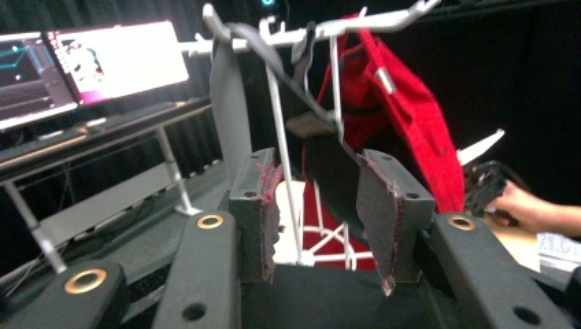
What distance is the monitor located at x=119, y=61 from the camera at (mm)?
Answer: 1550 mm
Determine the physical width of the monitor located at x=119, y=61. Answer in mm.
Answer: 328 mm
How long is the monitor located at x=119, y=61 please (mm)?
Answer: 600 mm
